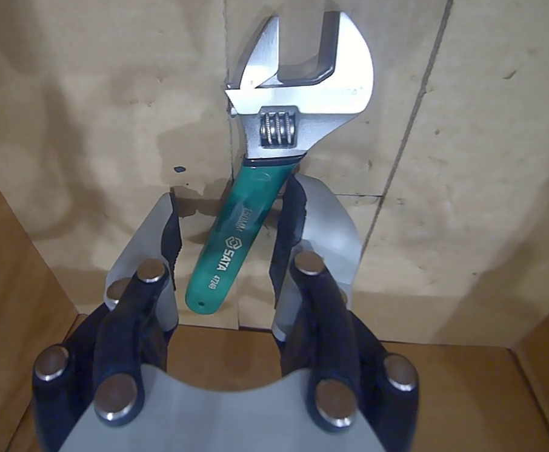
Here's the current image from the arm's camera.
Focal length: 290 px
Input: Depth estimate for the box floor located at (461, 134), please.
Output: 10.3cm or so.
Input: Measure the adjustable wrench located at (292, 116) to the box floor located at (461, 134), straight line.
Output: ~6.0cm
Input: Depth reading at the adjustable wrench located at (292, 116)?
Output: Roughly 9.1cm from the viewpoint.
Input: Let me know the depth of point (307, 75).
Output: Estimated at 8.9cm.
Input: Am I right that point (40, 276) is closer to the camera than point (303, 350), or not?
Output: no
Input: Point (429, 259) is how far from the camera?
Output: The depth is 14.6cm.
